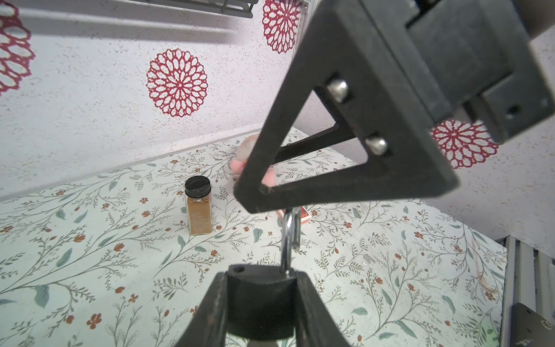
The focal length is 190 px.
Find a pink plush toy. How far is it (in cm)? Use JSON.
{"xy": [238, 163], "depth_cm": 51.2}
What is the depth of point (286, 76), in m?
0.062
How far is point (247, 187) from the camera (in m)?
0.092
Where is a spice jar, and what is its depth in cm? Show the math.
Pixel: (197, 184)
Endpoints: (197, 175), (199, 234)
Size in the image = √((199 − 197)² + (234 − 175)²) = 59 px
Physical size ≈ 10.7 cm
Distance = focal length × physical size ÷ size in the image = 190 × 10.7 ÷ 59 = 34.5 cm
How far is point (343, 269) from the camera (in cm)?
35.7
